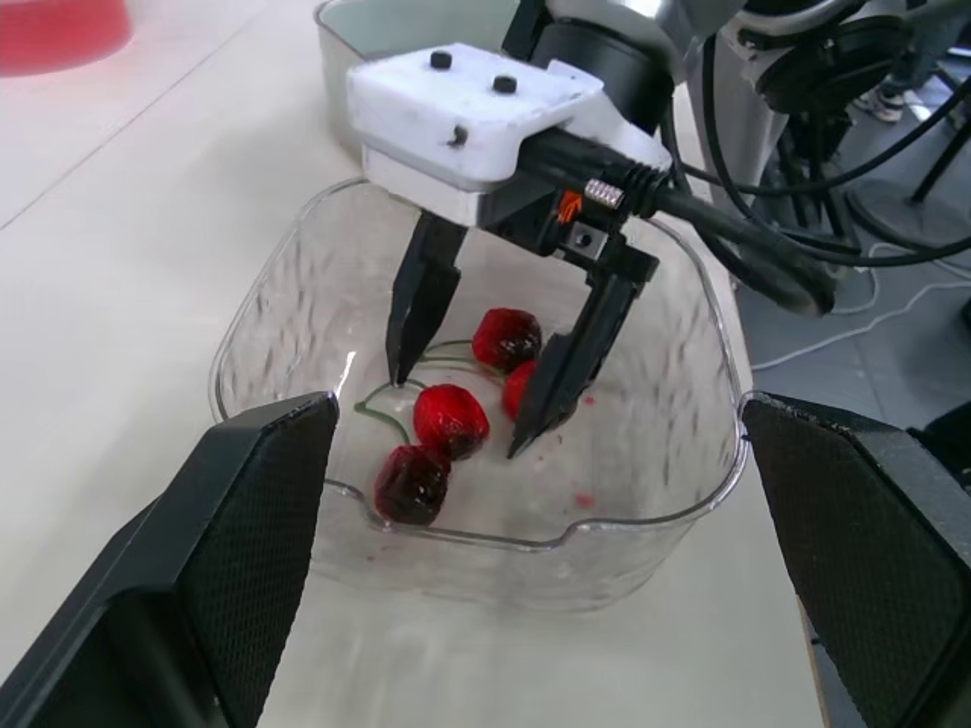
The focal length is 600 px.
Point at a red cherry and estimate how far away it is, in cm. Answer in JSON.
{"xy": [449, 417], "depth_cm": 23.1}
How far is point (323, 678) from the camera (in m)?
0.185
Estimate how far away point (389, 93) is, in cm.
13.0
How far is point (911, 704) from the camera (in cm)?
6.2
